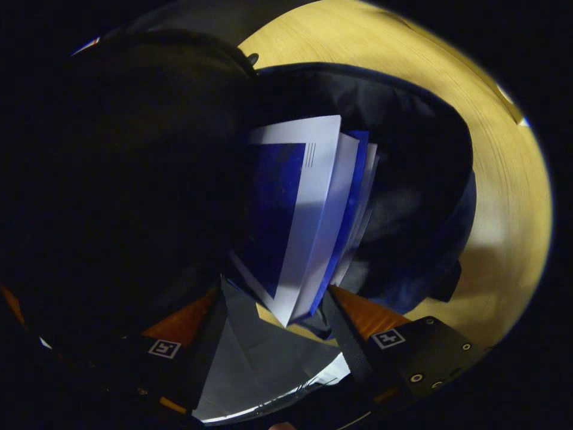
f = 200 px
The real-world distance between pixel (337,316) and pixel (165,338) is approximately 10.4 cm.
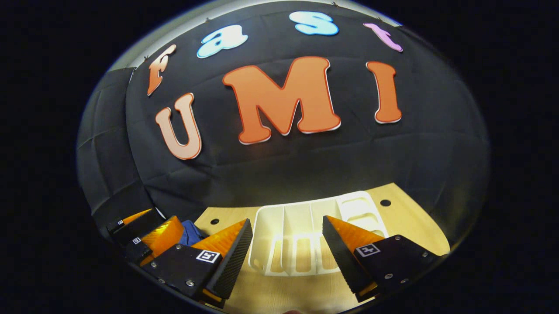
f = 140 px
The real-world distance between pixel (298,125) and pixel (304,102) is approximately 8.0 cm.
